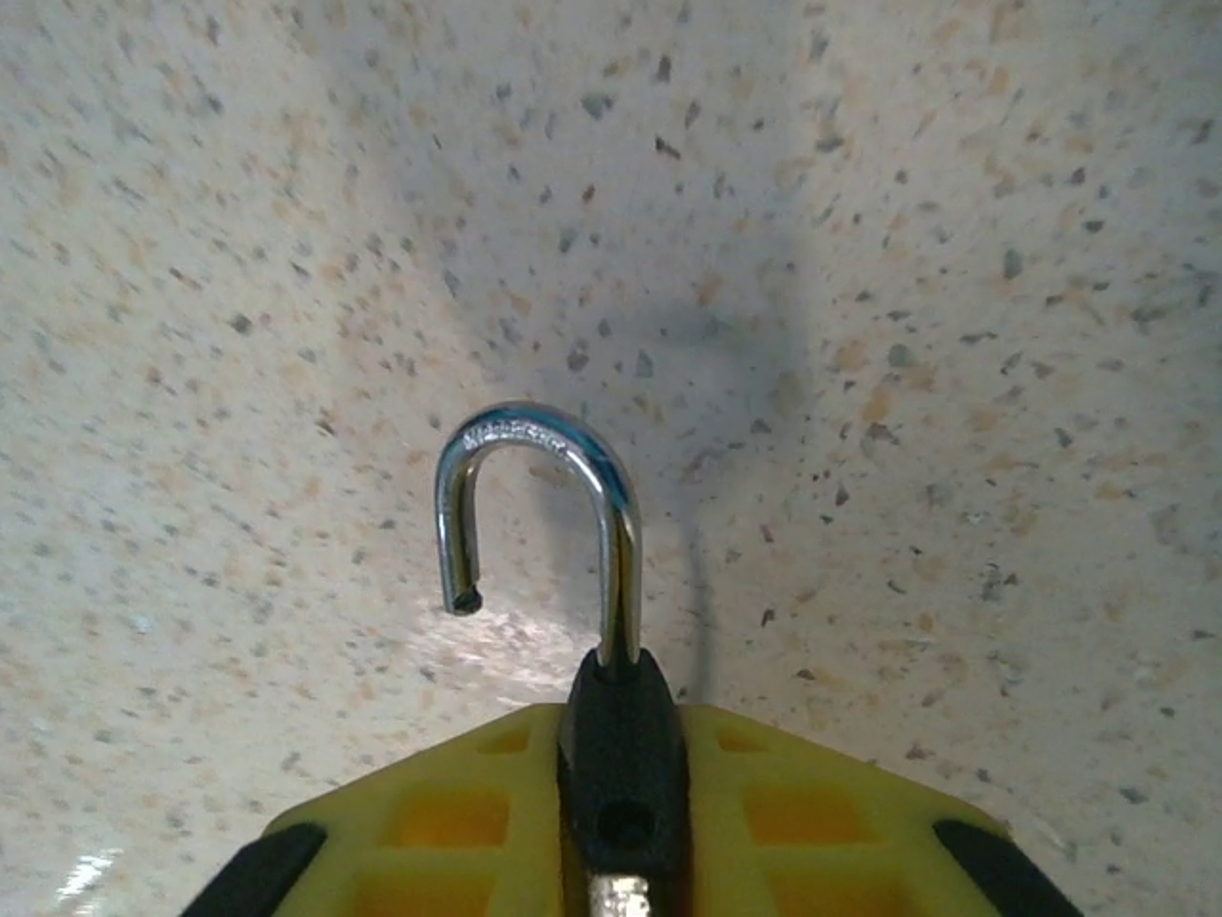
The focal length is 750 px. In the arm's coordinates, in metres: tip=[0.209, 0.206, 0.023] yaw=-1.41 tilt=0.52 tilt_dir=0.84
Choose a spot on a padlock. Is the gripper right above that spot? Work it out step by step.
Padlock: pixel (623, 755)
Where the gripper would land: (659, 702)
Offset right in the picture ≈ 0.006 m (as if seen from straight overhead; perspective puts the point's pixel left of the landing spot)
Offset up in the picture ≈ 0.007 m (as if seen from straight overhead; perspective puts the point's pixel below the landing spot)
Picture right, in the arm's axes = (cos(yaw), sin(yaw)) = (cos(-1.41), sin(-1.41)) = (0.160, -0.987)
Picture up, in the arm's axes = (-sin(yaw), cos(yaw)) = (0.987, 0.160)
Move = offset right · picture right + offset up · picture up = 0.006 · (0.160, -0.987) + 0.007 · (0.987, 0.160) = (0.008, -0.005) m
Target = tip + move = (0.209, 0.206) + (0.008, -0.005) = (0.217, 0.201) m
Length of the move = √(0.008² + (-0.005)²) = 0.009 m
Lined up (within 0.02 m)? 0.009 < 0.02, so yes
